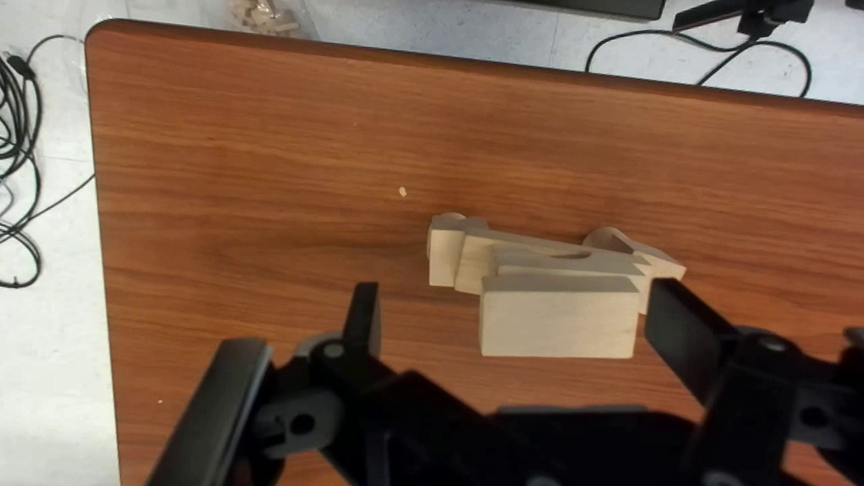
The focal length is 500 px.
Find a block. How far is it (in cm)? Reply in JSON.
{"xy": [553, 316], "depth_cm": 18.8}
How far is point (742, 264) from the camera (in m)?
0.312
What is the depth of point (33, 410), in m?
1.382
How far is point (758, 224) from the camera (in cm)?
30.4
